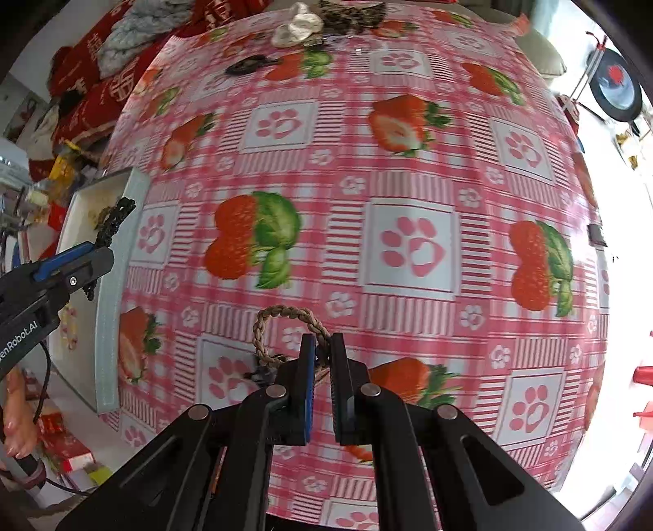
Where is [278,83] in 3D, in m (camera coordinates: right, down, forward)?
(-0.049, -0.231, 0.228)

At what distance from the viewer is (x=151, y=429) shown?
0.613 feet

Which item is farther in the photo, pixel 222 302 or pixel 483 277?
pixel 222 302

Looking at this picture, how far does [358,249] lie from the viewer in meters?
0.178

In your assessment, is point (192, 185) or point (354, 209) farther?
point (192, 185)

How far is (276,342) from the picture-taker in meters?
0.178

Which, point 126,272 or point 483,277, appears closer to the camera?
point 483,277

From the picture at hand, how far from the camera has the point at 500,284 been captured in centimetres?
15.3

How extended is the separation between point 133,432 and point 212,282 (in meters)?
0.217

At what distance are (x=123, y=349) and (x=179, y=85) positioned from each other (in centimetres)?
41.6

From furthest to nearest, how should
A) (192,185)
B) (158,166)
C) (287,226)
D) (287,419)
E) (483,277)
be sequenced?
(158,166) → (192,185) → (287,226) → (483,277) → (287,419)

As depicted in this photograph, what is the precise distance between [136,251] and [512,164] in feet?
1.295

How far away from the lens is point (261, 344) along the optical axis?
139 millimetres

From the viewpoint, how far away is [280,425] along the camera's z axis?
0.220 feet

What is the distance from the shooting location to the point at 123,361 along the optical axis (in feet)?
0.678

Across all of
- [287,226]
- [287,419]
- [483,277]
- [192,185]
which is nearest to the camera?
[287,419]

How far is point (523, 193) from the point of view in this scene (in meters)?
0.158

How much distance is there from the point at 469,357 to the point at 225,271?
0.654ft

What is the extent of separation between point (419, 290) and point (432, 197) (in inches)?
2.89

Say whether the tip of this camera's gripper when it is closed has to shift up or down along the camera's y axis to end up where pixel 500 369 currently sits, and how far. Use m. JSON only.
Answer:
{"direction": "down", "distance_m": 0.030}

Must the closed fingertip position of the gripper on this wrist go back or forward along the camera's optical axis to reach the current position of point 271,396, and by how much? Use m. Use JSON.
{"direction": "back", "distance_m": 0.056}

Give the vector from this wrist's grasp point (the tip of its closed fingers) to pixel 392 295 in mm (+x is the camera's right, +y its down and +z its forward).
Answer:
(49, -25, 38)

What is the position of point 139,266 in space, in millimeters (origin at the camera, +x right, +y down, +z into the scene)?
(-193, -13, 218)

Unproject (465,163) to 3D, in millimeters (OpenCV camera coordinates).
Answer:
(125, -99, 172)

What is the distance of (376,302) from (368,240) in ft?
0.148

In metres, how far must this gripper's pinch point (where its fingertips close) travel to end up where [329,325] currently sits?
0.045

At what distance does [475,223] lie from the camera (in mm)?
164
